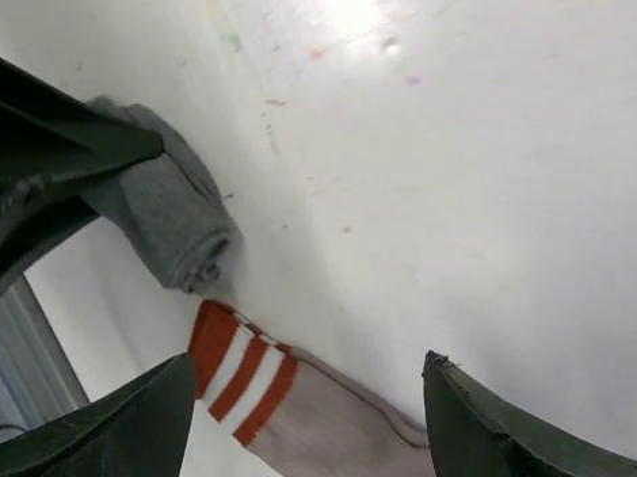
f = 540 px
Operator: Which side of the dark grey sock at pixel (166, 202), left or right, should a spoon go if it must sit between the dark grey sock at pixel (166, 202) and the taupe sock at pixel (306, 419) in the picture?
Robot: Right.
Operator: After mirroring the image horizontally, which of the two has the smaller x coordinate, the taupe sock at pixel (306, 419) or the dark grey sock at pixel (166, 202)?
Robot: The taupe sock.
